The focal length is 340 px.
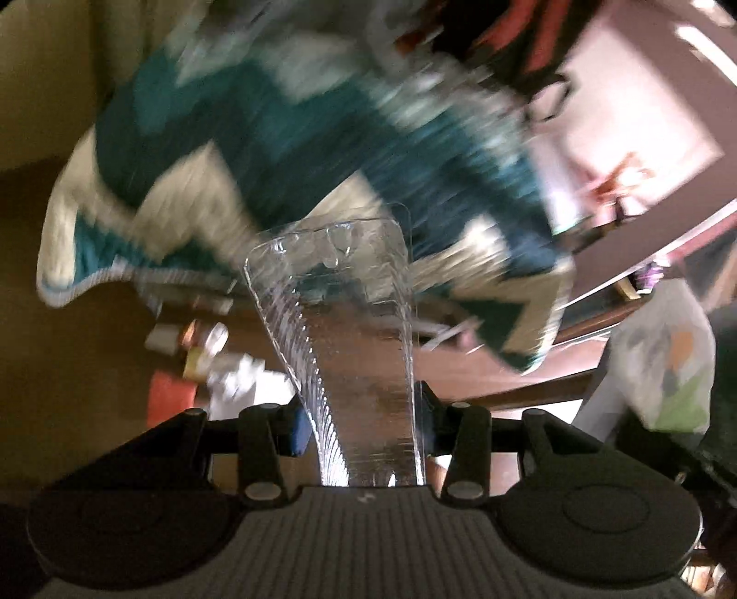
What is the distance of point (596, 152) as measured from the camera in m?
0.713

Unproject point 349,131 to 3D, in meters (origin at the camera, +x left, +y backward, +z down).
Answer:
(0.019, -0.345, -0.191)

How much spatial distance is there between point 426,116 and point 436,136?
0.042 meters

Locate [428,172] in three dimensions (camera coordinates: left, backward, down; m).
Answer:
(-0.069, -0.361, -0.148)

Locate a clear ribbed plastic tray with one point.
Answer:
(349, 332)

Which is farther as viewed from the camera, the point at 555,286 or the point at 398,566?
the point at 555,286

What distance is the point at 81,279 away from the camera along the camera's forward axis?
315mm

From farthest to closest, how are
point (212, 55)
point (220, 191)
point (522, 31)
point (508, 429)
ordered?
point (522, 31) → point (212, 55) → point (220, 191) → point (508, 429)

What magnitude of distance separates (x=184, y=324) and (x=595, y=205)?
0.973 meters

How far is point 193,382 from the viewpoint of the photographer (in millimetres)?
531

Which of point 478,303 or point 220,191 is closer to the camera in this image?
point 220,191

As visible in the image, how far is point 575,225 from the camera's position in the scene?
64.3cm

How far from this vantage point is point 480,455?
7.0 centimetres

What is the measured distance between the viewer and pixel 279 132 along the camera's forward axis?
1.022 ft

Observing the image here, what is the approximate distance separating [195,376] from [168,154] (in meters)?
0.374

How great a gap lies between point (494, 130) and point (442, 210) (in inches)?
9.71

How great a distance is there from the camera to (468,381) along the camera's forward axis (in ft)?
2.337

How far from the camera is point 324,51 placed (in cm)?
40.7
